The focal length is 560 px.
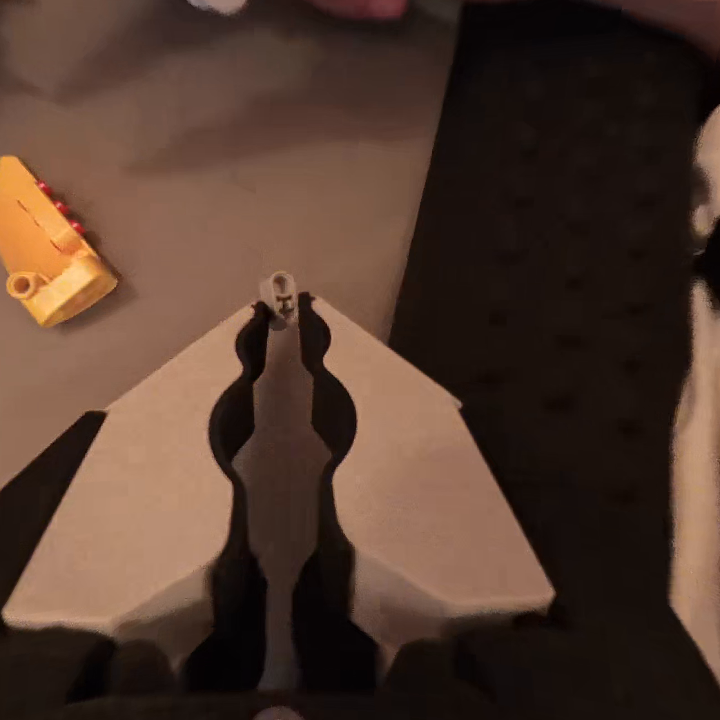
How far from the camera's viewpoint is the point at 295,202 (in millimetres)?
189

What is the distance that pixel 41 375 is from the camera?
14.7 cm

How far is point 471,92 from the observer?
0.21m

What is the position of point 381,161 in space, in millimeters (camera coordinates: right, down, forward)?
(6, -73, 205)

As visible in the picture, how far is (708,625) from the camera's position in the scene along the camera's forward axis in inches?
6.39

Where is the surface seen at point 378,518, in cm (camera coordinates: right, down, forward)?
(0.2, 2.2, 7.7)

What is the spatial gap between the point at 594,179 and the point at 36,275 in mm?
186

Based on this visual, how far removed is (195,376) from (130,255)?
85mm

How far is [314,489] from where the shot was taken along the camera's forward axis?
0.541 feet

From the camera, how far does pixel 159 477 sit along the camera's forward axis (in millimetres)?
79

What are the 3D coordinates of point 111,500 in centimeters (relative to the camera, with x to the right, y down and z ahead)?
(-3.6, 2.0, 7.5)

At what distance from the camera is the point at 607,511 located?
0.561 feet

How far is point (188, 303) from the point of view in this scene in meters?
0.17

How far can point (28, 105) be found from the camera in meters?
0.17
